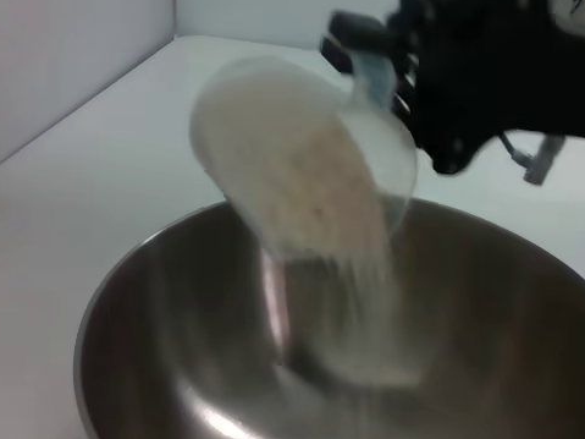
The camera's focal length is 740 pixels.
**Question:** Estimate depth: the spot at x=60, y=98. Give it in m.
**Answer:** 0.648

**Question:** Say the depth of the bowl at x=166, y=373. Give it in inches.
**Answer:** 13.8

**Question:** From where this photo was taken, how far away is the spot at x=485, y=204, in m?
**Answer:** 0.563

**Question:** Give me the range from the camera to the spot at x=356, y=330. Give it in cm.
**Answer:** 40.9

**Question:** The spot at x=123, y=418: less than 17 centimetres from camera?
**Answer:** no

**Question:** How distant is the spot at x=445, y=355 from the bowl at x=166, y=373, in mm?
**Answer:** 143

